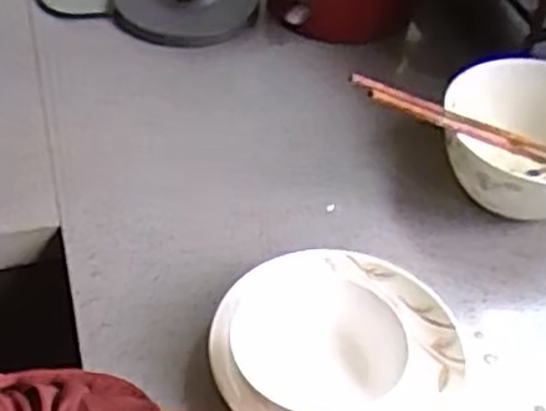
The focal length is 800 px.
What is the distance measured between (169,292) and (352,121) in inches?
10.34

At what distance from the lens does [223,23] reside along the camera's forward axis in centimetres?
89.3

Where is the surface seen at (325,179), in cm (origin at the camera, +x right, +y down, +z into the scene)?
(4.4, -2.2, 71.7)

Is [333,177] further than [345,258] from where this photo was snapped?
Yes

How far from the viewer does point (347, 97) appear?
0.80 m

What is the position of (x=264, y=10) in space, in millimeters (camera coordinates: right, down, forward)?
(-12, -213, 901)

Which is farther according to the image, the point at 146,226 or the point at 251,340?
the point at 146,226

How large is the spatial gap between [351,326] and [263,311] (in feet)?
0.20

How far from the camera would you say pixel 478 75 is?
71.9 centimetres

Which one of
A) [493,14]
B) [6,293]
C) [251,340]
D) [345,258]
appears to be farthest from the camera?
[493,14]

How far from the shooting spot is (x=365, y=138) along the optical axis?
0.76 metres

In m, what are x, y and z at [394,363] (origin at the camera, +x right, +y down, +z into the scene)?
(0.080, 0.105, 0.540)

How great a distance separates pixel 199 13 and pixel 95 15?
0.12 metres

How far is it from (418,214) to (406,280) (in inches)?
3.86

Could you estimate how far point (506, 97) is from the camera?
725 mm

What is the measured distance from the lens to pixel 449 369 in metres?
0.58

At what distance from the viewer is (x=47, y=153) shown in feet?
2.44

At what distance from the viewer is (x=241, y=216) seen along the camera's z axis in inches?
26.85

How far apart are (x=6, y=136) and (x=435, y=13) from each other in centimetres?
54.7

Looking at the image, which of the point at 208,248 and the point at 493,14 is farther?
the point at 493,14

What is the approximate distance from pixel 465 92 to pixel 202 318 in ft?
1.01

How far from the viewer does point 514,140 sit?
706 mm

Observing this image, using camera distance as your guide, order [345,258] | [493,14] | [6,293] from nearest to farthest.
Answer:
[345,258]
[6,293]
[493,14]
